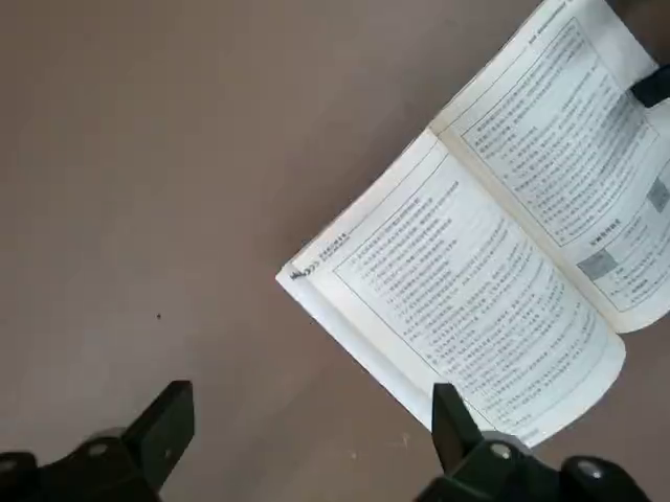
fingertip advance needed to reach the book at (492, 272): 14 cm
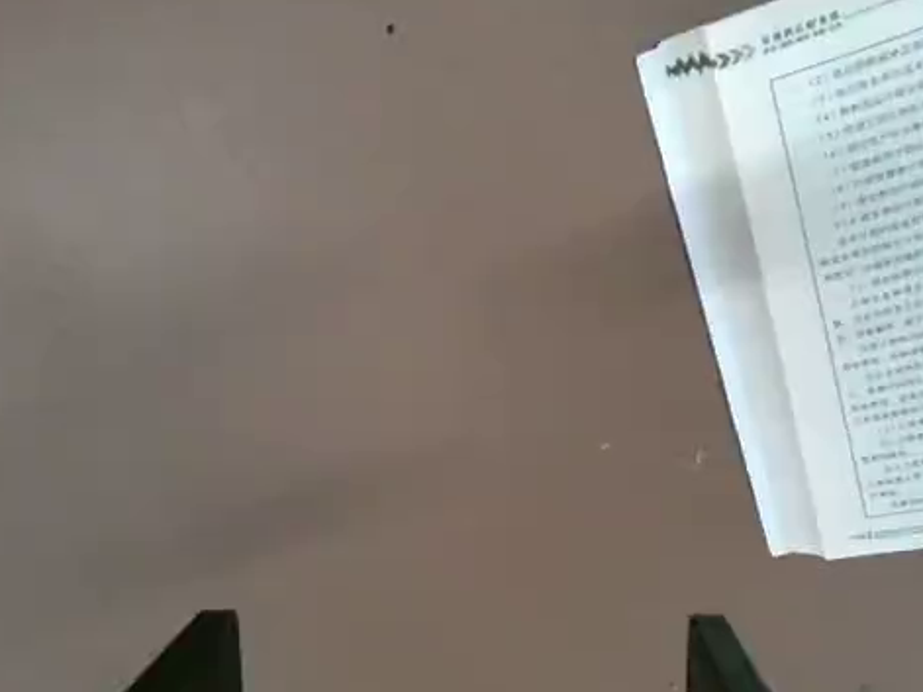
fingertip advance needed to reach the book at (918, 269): 14 cm
